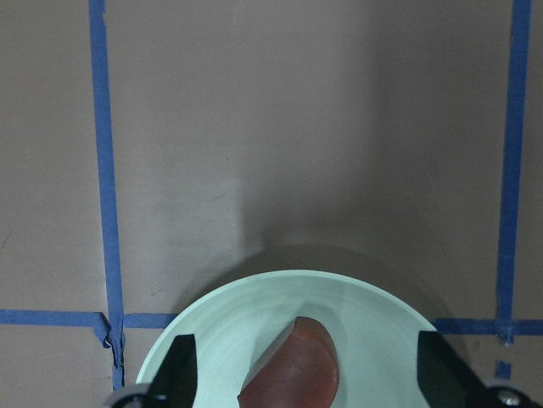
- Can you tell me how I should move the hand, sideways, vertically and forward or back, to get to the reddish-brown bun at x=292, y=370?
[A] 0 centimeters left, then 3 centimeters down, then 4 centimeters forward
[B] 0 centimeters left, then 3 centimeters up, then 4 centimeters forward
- A
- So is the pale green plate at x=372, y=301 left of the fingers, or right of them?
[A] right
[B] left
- A
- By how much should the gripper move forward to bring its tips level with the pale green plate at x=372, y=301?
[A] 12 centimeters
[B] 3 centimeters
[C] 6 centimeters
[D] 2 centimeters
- C
